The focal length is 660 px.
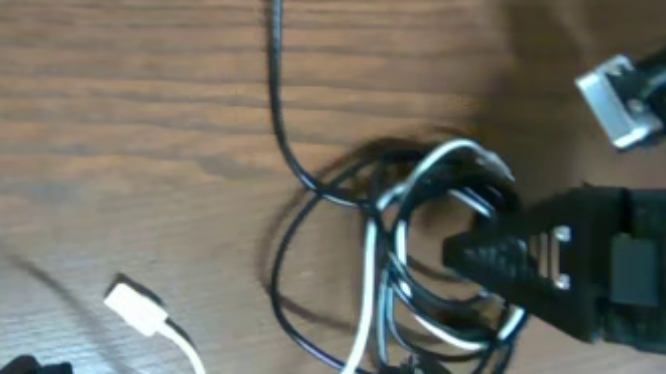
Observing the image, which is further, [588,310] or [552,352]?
[552,352]

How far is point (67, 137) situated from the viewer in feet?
0.92

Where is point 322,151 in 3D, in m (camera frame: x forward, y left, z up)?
(0.341, 0.006, 0.018)

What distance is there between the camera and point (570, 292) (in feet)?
0.97

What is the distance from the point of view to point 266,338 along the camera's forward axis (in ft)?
1.08

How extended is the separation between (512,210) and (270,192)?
141 millimetres

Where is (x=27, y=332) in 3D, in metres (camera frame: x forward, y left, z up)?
(0.273, 0.135, -0.065)

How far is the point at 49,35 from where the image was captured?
10.81 inches

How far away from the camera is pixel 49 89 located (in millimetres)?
275

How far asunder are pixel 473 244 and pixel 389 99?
87mm

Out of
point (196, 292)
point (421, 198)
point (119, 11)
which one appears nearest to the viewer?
point (119, 11)

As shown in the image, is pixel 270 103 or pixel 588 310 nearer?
pixel 588 310

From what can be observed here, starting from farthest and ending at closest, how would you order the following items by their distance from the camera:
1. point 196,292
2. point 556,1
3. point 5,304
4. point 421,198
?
point 556,1 → point 421,198 → point 196,292 → point 5,304

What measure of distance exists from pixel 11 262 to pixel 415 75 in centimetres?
22.9

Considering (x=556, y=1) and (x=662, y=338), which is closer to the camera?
(x=662, y=338)

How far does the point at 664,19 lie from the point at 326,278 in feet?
0.95

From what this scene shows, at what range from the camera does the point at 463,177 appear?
0.37 m

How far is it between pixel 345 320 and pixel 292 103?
0.381 feet

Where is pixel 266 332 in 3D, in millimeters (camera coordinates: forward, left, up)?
(328, 34, -73)

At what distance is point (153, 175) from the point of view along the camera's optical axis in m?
0.30

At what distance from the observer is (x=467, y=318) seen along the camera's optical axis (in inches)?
14.89

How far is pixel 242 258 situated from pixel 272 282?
2.0 cm

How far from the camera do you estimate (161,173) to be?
0.30 meters
